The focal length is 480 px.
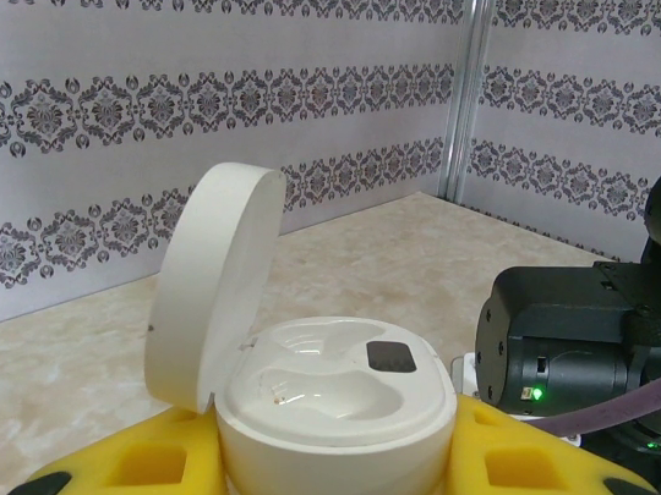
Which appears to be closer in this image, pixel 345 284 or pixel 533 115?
pixel 345 284

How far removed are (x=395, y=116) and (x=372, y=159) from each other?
0.08 m

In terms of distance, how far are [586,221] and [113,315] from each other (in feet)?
2.42

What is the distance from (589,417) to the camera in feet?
0.51

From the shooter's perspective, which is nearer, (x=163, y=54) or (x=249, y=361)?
(x=249, y=361)

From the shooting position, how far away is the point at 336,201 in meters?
0.79

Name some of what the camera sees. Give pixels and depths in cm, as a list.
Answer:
- white charging case (337,423): 6.7 cm

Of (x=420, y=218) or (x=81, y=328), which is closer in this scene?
(x=81, y=328)

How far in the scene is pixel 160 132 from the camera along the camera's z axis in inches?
21.73

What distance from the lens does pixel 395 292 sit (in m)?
0.60

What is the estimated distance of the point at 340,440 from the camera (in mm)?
63

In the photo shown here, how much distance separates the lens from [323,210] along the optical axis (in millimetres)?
779

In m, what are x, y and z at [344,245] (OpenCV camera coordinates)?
(0.021, -0.004, 0.711)

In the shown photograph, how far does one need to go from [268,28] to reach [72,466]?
2.020 ft

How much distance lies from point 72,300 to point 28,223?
0.10 m

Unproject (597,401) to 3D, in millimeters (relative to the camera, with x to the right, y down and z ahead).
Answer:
(118, 68, 210)

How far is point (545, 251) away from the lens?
2.371 feet

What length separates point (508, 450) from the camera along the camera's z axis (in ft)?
0.23
